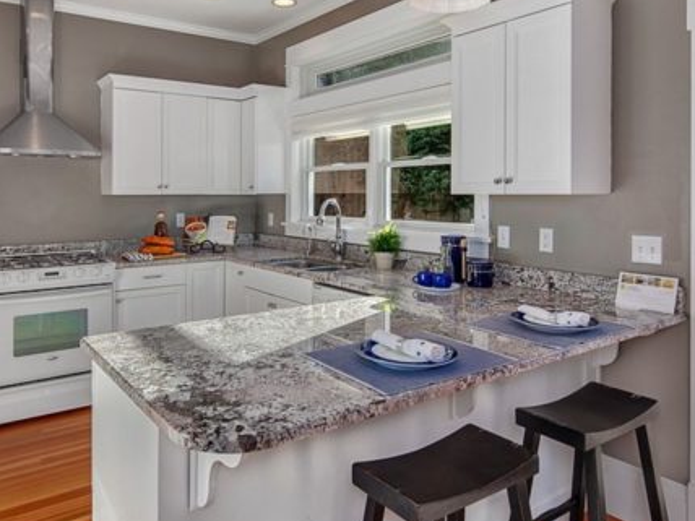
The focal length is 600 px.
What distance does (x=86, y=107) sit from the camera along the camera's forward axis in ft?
14.0

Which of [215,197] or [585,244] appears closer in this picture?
[585,244]

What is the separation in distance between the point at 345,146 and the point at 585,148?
208 centimetres

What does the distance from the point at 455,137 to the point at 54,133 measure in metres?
2.62

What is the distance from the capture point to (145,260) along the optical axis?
4025 millimetres

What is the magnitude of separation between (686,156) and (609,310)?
654 mm

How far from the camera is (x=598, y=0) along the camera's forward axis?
8.44ft

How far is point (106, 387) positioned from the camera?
5.57 ft

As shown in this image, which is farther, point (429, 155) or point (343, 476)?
point (429, 155)

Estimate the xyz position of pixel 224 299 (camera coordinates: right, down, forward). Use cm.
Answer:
(-91, 29, 438)

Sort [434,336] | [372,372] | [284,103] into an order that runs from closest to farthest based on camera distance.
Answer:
1. [372,372]
2. [434,336]
3. [284,103]

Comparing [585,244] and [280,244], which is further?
[280,244]

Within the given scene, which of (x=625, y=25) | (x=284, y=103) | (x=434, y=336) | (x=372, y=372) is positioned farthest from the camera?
(x=284, y=103)

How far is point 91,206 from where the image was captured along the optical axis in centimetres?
434

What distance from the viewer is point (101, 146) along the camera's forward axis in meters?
4.32

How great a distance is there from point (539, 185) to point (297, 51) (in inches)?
99.6

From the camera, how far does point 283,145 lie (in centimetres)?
475

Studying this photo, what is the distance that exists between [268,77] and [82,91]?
1483 millimetres

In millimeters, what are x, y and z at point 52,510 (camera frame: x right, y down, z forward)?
(-1288, 1093, 2508)

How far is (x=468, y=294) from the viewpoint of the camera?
280 cm

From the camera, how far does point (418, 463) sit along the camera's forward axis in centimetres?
156

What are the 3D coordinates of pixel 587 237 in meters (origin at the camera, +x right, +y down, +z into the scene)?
(1.06, -0.10, 2.78)

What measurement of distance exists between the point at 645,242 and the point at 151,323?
3006mm
